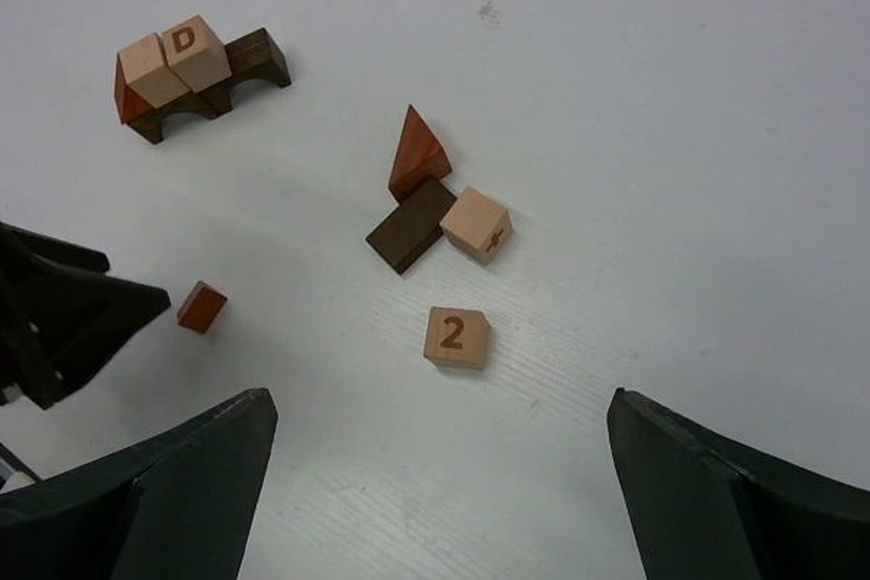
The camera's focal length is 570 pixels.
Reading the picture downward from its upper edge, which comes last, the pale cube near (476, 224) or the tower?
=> the pale cube
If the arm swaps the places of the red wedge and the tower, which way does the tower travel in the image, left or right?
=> right
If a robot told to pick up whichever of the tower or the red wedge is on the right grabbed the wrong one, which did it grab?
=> the tower
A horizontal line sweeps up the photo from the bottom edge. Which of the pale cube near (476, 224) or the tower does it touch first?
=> the pale cube
